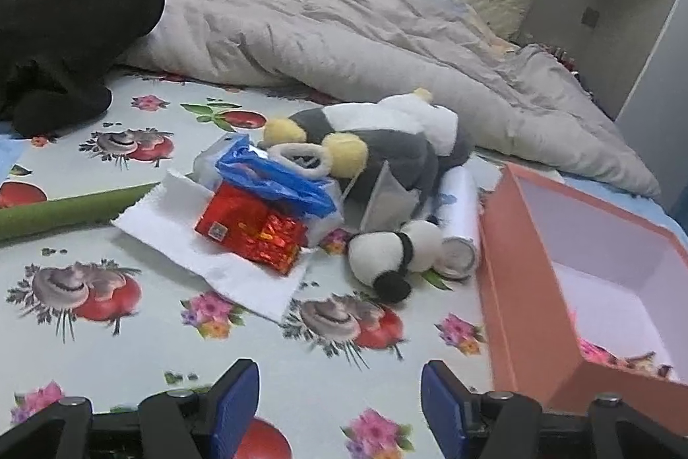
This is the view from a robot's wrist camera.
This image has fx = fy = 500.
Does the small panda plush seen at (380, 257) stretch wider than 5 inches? Nope.
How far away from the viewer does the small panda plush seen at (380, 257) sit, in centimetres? Around 49.7 centimetres.
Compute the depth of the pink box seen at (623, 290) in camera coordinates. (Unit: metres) Around 0.673 metres.
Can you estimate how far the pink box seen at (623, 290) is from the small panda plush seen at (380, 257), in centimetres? Around 43.4 centimetres.
